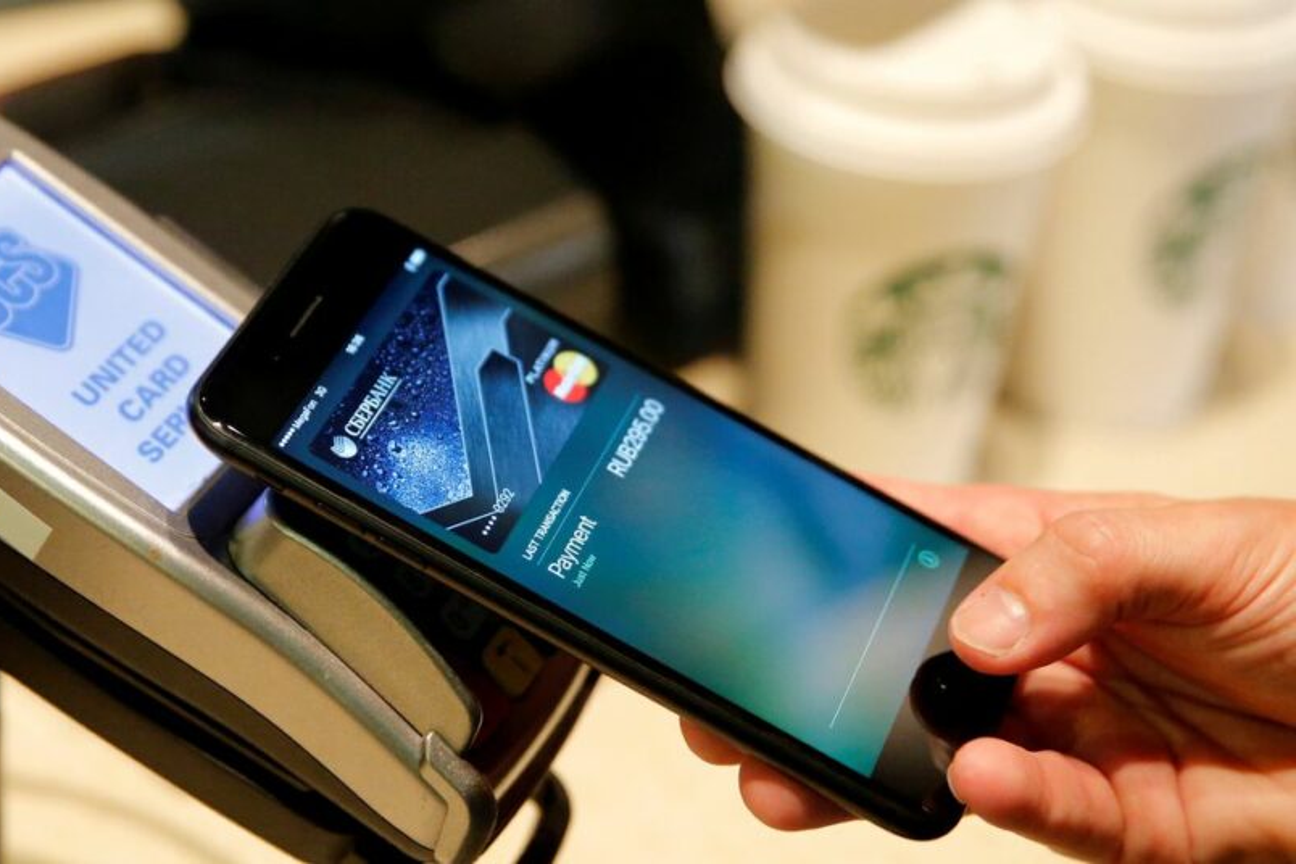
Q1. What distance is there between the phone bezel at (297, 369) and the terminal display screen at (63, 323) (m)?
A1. 0.038 m

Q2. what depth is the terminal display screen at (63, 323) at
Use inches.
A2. 15.9 in

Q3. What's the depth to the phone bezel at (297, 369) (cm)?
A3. 39.7 cm

